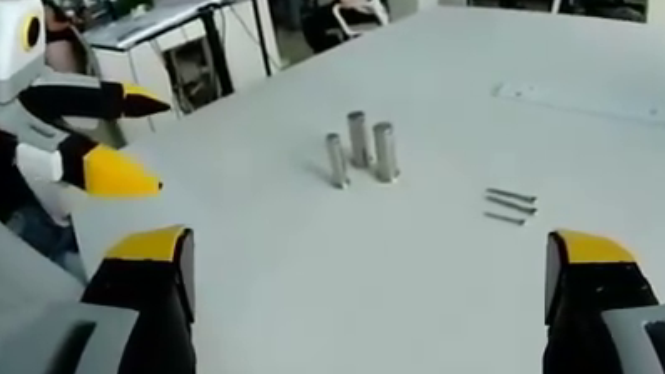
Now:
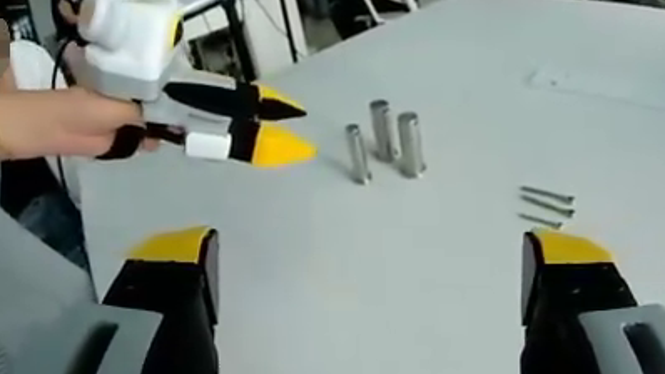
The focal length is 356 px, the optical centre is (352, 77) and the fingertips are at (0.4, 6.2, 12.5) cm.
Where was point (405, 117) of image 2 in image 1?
[380, 127]
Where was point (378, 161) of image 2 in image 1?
[354, 167]
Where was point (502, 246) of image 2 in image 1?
[474, 248]
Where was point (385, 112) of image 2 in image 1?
[361, 122]
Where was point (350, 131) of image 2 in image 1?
[330, 139]
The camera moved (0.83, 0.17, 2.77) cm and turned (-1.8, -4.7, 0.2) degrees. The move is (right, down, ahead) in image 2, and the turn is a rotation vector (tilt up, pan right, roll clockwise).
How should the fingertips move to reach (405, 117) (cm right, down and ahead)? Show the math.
Same point in image 1: (380, 127)
Lens distortion: small
Corrected for the turn = (380, 127) rotated by (1.8, 4.7, -0.2) degrees = (410, 116)
Disparity in x = 410 - 405 = 5 px, too small to triangulate
Depth by eye ~ 32.0 cm
Right of the camera = (x - centre x) * depth / focal length = (405 - 352) * 32.0 / 356 = 4.8 cm
Down from the camera = (y - centre y) * depth / focal length = (117 - 77) * 32.0 / 356 = 3.6 cm
Offset = (right, down, depth) - fingertips = (4.8, 3.6, 32.0) - (0.4, 6.2, 12.5) = (4.4, -2.6, 19.5) cm
Would closing now pinch that exact spot? no
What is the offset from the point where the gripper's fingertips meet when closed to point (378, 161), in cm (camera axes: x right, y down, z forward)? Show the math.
Same point in image 1: (354, 167)
Lens distortion: small
Corrected for the turn = (354, 167) rotated by (1.8, 4.7, -0.2) degrees = (383, 155)
Disparity in y = 155 - 161 = -6 px, too small to triangulate
Depth by eye ~ 37.2 cm
Right of the camera = (x - centre x) * depth / focal length = (378 - 352) * 37.2 / 356 = 2.7 cm
Down from the camera = (y - centre y) * depth / focal length = (161 - 77) * 37.2 / 356 = 8.8 cm
Offset = (right, down, depth) - fingertips = (2.7, 8.8, 37.2) - (0.4, 6.2, 12.5) = (2.3, 2.6, 24.7) cm
Would closing now pinch that exact spot? no
